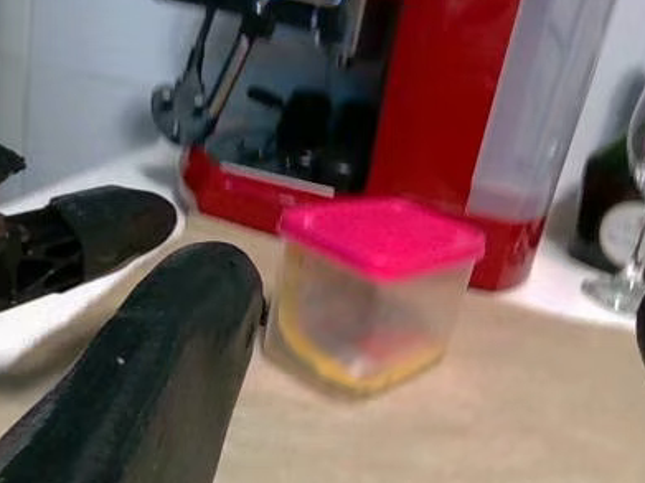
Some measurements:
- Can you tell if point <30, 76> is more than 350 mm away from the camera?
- yes
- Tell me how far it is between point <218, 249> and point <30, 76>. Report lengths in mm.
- approx 677 mm
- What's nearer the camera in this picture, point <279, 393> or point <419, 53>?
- The closer one is point <279, 393>.
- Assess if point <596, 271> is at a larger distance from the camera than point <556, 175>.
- yes
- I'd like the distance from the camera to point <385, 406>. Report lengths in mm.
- That's 284 mm.
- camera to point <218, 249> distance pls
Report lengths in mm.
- About 97 mm.
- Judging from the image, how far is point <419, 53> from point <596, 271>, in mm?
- Approximately 272 mm.
